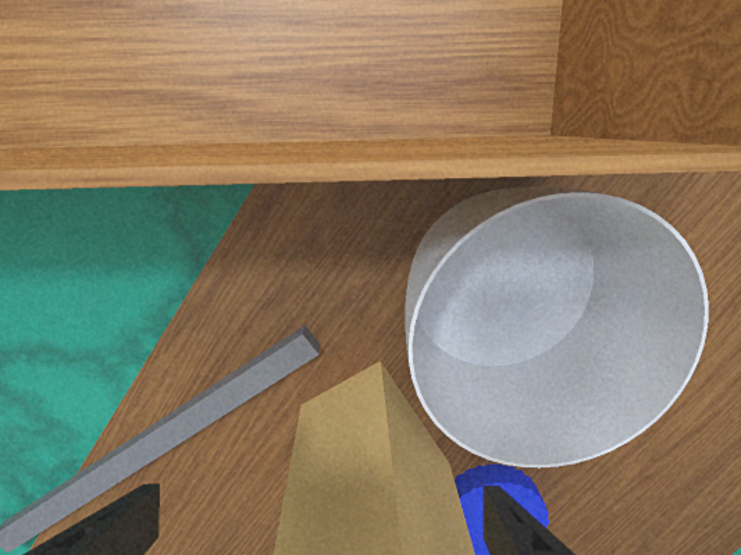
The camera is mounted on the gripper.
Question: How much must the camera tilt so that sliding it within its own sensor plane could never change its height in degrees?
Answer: 18°

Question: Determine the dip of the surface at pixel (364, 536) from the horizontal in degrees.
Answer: 90°

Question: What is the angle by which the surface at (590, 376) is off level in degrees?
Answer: 83°

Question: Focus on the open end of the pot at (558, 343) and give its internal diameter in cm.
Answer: 10.3 centimetres

